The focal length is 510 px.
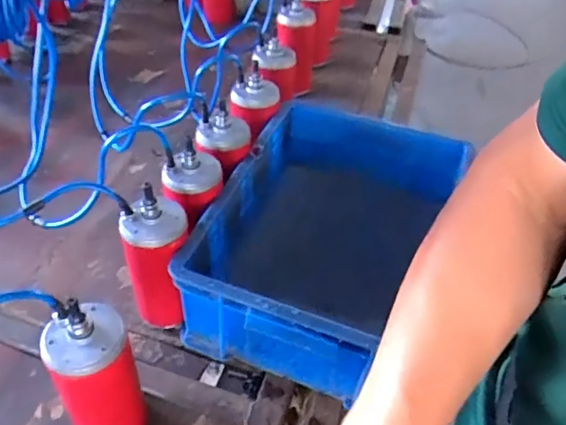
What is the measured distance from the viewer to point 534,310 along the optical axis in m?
0.375

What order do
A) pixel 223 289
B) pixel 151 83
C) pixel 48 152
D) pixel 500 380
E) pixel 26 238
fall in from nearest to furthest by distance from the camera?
pixel 500 380 < pixel 223 289 < pixel 26 238 < pixel 48 152 < pixel 151 83

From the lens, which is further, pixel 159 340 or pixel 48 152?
pixel 48 152

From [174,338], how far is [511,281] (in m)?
0.428

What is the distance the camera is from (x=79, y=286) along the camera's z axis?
2.285 feet

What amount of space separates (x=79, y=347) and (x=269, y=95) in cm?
49.3

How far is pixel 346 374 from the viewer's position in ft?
1.843

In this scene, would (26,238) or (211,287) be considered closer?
(211,287)

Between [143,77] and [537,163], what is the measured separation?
0.969 metres

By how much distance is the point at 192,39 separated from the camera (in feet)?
3.561

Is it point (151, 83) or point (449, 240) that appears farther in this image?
point (151, 83)

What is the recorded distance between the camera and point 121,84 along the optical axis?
3.702ft

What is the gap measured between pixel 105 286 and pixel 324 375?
13.11 inches

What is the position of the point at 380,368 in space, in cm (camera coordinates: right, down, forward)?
(7.1, 11.4, 37.5)

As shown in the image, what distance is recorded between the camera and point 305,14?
100.9 centimetres

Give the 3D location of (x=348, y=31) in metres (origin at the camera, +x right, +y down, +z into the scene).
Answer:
(0.168, -0.469, 1.328)

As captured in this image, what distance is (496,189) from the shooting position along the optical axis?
36.0cm

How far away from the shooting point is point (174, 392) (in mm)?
598

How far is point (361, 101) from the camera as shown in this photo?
3.776 ft

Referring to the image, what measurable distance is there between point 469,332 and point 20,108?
42.45 inches

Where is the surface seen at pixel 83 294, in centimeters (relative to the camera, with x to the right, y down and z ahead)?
(-27.9, 11.4, 69.3)

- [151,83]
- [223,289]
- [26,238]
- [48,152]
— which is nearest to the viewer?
[223,289]

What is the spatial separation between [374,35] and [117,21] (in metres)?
0.677
